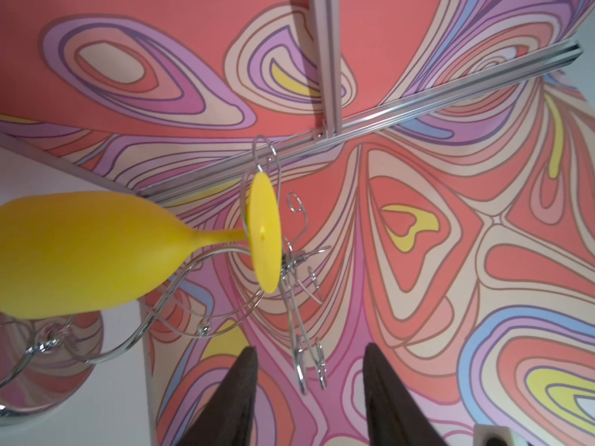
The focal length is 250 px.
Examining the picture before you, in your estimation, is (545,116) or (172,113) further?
(545,116)

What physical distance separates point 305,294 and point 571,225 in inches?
19.16

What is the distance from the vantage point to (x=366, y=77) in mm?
444

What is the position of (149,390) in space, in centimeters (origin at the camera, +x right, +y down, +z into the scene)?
(-25.9, 27.6, 45.5)

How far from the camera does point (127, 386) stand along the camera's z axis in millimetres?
413

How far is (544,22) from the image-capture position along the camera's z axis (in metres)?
0.429

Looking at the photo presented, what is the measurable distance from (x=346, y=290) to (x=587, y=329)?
386mm

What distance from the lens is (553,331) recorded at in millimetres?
394

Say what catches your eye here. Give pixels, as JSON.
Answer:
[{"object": "wine glass", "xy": [63, 255]}]

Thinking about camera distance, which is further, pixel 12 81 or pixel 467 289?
pixel 467 289

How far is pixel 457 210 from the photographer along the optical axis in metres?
0.465

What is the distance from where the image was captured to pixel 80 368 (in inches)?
13.33

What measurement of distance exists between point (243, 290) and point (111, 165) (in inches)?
13.11

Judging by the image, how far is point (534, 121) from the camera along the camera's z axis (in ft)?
1.566

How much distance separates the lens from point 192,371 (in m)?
0.499

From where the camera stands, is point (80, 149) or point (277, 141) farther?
point (277, 141)

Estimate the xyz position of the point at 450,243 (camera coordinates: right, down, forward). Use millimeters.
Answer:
(286, 35, 453)

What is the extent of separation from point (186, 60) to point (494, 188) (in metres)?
0.559
